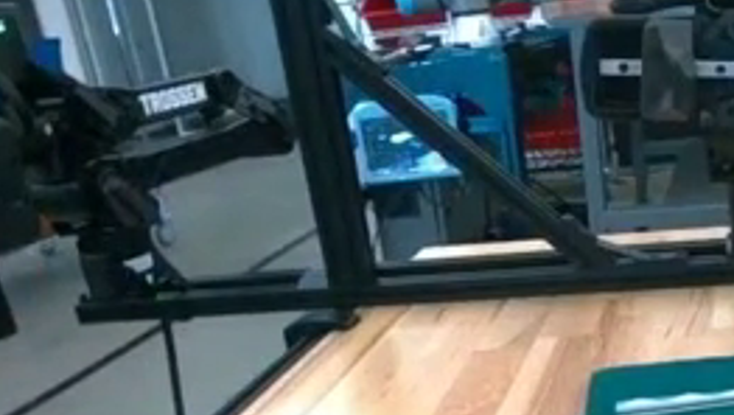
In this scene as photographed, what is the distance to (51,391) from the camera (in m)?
3.196

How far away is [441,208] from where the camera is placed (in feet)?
9.379

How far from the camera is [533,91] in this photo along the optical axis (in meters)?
2.873

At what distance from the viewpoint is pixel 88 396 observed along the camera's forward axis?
310.1cm

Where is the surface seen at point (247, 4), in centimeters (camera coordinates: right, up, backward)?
(-56.8, 102.7, -512.1)

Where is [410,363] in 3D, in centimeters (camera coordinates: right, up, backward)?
(3.3, -11.5, -67.2)

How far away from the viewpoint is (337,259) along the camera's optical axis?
32.65 inches

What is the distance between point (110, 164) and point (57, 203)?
0.057 metres

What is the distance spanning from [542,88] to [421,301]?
220.7 centimetres

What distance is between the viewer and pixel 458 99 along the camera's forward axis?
264.6cm

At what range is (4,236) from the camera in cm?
78.5

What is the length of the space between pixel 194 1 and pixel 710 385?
4.918 meters

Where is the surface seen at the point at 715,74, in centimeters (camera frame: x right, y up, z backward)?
(21.5, 8.5, -54.6)

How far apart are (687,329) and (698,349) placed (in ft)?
0.131

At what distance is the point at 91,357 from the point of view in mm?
3519

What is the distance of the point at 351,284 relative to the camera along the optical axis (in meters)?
0.832
